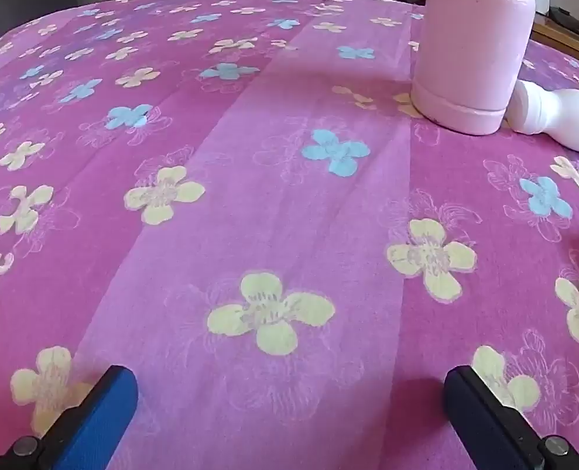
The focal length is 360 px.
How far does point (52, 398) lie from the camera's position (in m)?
0.102

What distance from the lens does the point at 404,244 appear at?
5.82 inches

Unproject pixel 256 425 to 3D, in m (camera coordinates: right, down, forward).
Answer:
(-0.010, 0.059, 0.101)

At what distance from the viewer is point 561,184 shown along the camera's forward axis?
0.181 meters

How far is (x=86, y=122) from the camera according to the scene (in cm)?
22.8

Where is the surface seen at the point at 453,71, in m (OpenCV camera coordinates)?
(0.097, -0.100, 0.183)

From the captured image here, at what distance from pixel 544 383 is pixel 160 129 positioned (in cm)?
24.2

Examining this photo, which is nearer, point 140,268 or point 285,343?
point 285,343

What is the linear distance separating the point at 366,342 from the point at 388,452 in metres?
0.039

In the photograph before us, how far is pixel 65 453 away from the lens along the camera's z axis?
0.058 m

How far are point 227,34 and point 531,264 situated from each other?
35.0cm

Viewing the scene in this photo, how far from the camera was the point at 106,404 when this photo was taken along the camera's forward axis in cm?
8.3

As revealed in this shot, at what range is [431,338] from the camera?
119 mm

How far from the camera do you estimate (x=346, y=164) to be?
183 millimetres

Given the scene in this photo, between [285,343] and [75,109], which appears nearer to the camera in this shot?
[285,343]

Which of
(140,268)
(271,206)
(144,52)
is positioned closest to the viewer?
(140,268)

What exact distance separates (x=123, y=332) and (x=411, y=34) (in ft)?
1.357

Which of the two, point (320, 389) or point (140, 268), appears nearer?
point (320, 389)

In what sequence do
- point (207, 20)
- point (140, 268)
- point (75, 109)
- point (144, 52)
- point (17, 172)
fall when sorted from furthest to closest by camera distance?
point (207, 20) → point (144, 52) → point (75, 109) → point (17, 172) → point (140, 268)

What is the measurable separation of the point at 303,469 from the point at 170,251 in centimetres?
10.0

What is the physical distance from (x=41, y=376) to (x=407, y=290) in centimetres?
14.8

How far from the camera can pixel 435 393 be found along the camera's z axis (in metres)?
0.105

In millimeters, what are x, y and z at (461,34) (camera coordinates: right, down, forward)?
(97, -116, 165)
